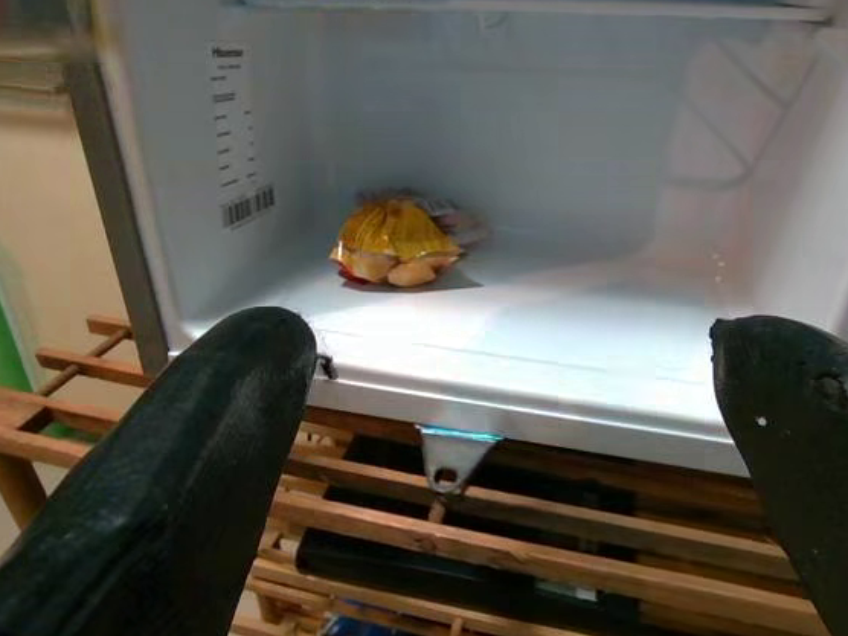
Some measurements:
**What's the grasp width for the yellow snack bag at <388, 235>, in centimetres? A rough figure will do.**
8 cm.

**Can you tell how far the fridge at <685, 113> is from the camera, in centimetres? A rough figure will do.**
44 cm.

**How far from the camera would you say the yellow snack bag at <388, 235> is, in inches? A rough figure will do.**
17 in.

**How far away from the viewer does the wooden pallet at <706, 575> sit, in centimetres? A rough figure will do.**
31 cm.

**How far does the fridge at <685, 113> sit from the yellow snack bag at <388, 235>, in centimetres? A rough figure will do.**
23 cm.

